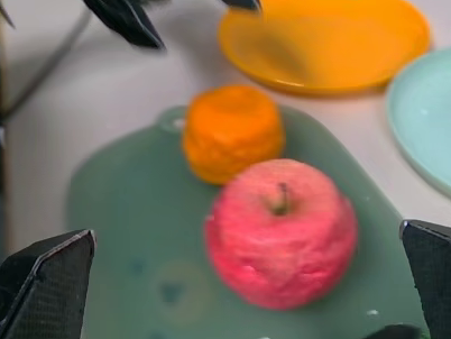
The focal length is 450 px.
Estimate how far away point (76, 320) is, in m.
0.087
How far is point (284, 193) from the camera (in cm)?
22.7
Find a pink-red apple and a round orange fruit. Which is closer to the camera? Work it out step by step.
Pink-red apple: at (279, 226), depth: about 21.3 cm
Round orange fruit: at (232, 125), depth: about 27.8 cm
Compare the depths: 21.3 < 27.8
Answer: pink-red apple
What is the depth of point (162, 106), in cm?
38.6
